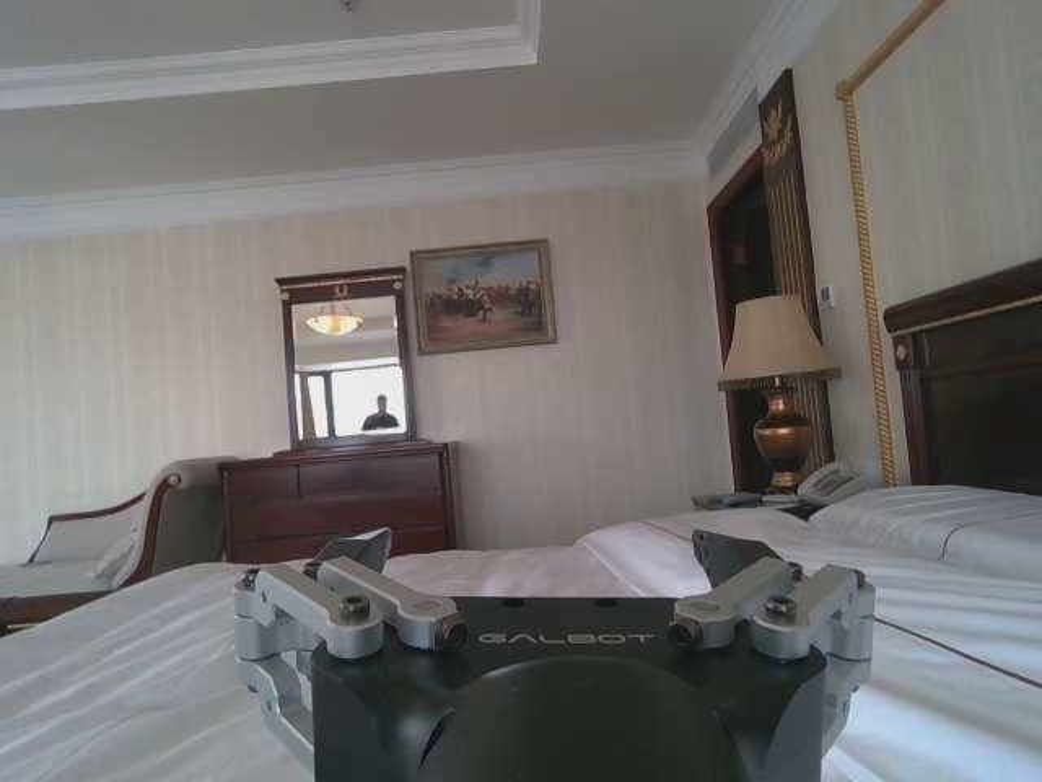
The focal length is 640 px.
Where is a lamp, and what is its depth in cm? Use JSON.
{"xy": [775, 346], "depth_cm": 226.8}
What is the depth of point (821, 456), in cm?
249.5
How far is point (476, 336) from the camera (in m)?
3.659
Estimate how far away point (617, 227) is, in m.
3.701
